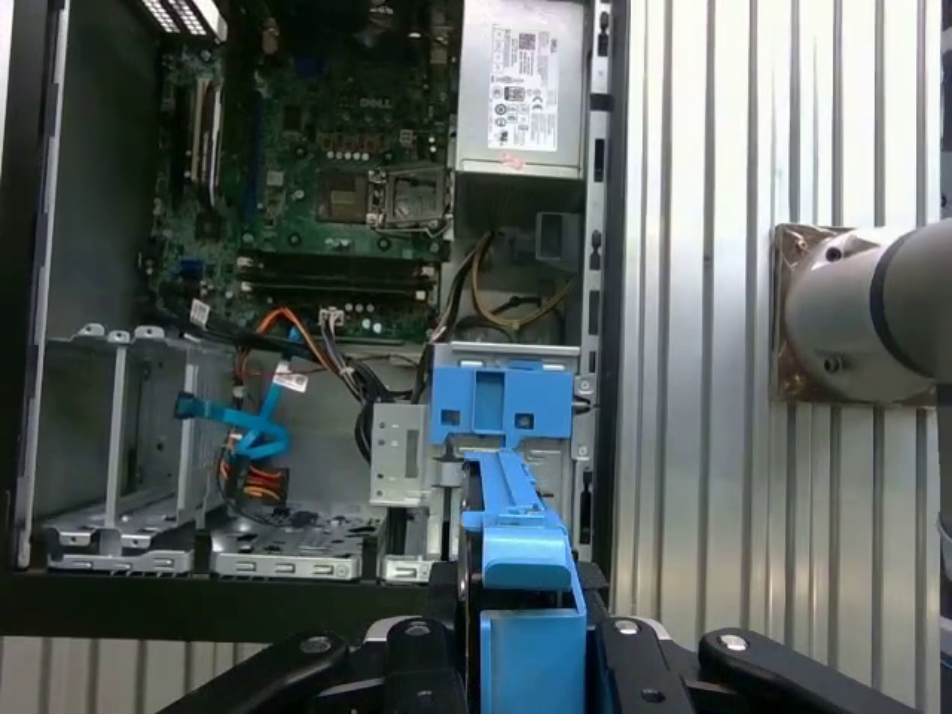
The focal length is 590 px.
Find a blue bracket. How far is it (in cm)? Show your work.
Pixel: (516, 402)
Edge pixels: (432, 404), (570, 404)
Apparent span = 570 - 432 = 138 px
Physical span ~ 8.0 cm
Distance from the camera = focal length * physical span / apparent span = 590 * 8.0 / 138 = 34.2 cm
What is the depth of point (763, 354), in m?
0.526
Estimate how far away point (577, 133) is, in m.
0.361
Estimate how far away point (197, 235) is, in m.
0.488
